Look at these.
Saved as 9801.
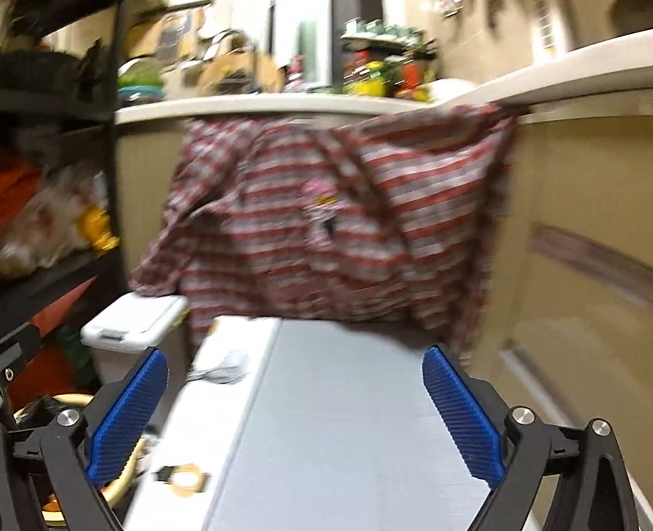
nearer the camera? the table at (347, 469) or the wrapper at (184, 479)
wrapper
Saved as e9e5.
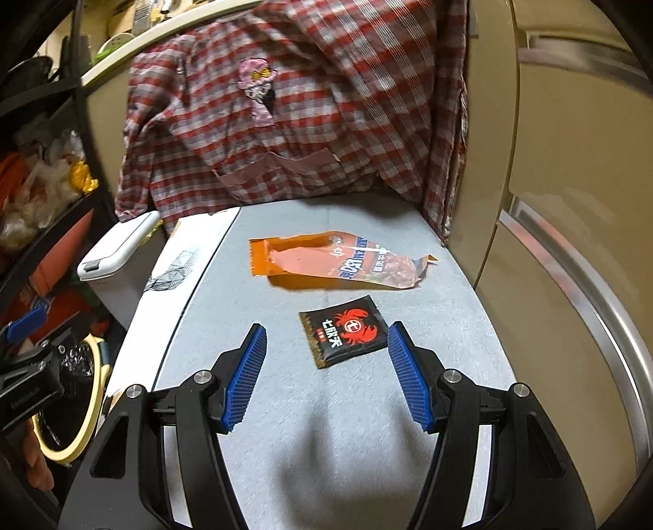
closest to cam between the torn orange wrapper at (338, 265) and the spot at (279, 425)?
spot at (279, 425)
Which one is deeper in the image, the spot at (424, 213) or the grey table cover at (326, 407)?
spot at (424, 213)
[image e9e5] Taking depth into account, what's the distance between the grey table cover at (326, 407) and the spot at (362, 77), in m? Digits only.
0.37
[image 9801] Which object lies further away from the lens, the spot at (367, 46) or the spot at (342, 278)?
spot at (367, 46)
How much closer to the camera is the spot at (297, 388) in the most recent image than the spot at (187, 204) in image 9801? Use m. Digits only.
0.45
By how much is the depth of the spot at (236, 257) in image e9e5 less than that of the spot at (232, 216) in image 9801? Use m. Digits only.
0.32
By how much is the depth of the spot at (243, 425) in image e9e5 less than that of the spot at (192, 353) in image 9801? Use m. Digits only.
0.59
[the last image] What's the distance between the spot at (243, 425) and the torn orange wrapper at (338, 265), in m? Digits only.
0.23
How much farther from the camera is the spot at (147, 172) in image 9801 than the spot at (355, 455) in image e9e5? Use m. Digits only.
0.53
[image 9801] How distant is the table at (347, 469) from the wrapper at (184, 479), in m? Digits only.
0.21
